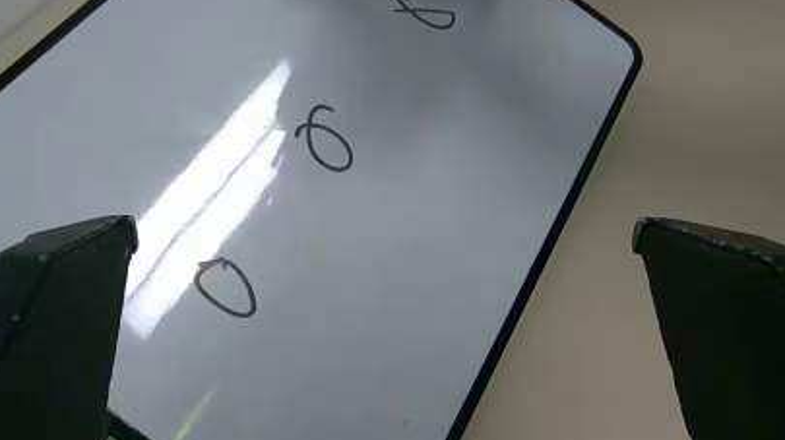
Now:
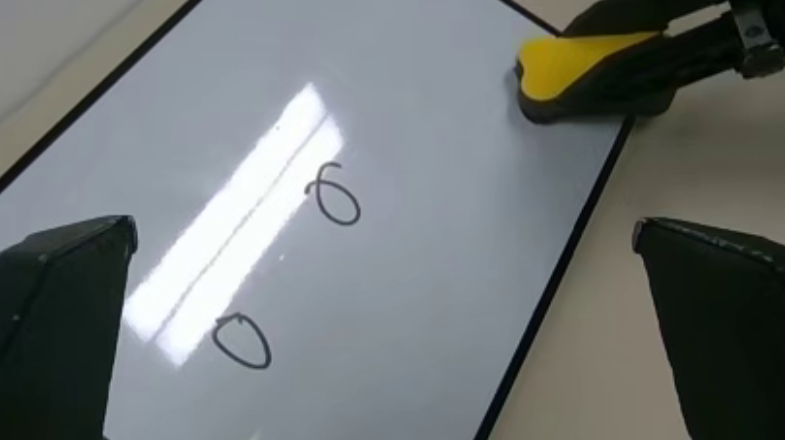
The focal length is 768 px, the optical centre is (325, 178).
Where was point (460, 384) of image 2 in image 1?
[452, 341]
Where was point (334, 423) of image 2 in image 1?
[321, 377]
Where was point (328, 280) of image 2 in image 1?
[318, 228]
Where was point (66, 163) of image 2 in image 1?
[42, 94]
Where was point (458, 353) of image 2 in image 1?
[451, 309]
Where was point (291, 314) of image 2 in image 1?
[279, 263]
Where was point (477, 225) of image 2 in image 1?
[473, 179]
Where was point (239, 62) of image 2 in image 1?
out of view
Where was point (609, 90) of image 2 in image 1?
moved
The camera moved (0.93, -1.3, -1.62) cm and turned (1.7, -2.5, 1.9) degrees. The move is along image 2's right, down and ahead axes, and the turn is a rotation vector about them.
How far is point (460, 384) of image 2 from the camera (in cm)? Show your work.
Same point in image 1: (452, 341)
Lens distortion: small
Corrected for the turn = (452, 341) rotated by (-1.7, 2.5, -1.9) degrees = (493, 362)
Parallax in x = 493 − 460 = 33 px
Pixels from centre = 493 − 325 = 168 px
Depth = (focal length × move right − pixels from centre × move ahead) / parallax = (768 × 0.93 − 168 × (-1.62)) / 33 = (714.24 − (-272.16)) / 33 = 986.4 / 33 = 29.9 cm
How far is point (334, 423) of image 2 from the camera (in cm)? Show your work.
Same point in image 1: (321, 377)
Lens distortion: small
Corrected for the turn = (321, 377) rotated by (-1.7, 2.5, -1.9) degrees = (362, 401)
Parallax in x = 362 − 334 = 28 px
Pixels from centre = 362 − 325 = 37 px
Depth = (focal length × move right − pixels from centre × move ahead) / parallax = (768 × 0.93 − 37 × (-1.62)) / 28 = (714.24 − (-59.94)) / 28 = 774.18 / 28 = 27.6 cm
